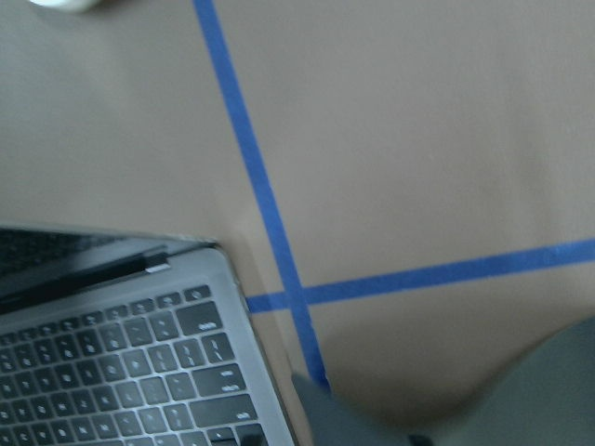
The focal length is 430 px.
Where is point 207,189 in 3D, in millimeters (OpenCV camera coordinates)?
(-47, -17, 222)

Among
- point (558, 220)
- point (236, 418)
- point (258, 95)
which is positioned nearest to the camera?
point (558, 220)

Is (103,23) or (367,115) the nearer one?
(367,115)

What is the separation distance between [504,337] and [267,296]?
0.383 feet

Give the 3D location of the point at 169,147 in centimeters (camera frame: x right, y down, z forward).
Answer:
(-6.7, -3.9, 22.3)

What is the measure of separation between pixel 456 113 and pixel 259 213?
103 millimetres

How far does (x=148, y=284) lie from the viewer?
237 mm

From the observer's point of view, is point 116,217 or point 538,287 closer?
point 538,287

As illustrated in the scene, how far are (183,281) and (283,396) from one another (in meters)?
0.085

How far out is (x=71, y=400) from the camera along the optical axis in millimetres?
274

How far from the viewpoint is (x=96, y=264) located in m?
0.245

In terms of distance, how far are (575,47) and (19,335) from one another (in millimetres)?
337

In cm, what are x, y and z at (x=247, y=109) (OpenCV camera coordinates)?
(-2.4, -5.4, 20.7)

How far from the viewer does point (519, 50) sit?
0.171 meters

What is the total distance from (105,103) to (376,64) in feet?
0.465

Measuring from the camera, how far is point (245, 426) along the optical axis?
24.1 centimetres

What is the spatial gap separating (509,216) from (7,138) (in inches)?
10.72

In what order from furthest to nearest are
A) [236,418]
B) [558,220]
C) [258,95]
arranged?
[236,418] → [258,95] → [558,220]

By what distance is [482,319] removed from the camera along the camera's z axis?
200mm

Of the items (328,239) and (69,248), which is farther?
(69,248)

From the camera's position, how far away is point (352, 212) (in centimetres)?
20.5

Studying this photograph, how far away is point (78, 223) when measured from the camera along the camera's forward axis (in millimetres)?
250

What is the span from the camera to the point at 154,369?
24.9 cm
